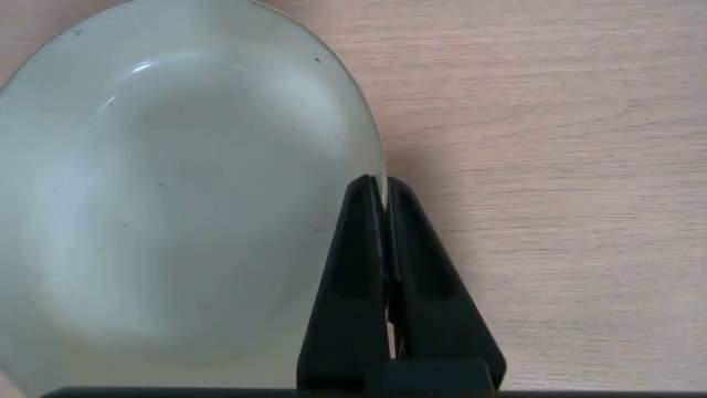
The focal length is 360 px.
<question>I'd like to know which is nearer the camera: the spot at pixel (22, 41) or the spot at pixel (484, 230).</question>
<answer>spot at pixel (484, 230)</answer>
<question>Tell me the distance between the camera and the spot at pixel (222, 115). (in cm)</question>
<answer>14.5</answer>
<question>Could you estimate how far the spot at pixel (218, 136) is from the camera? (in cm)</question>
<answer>14.5</answer>
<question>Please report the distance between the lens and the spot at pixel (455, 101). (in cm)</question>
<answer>13.9</answer>
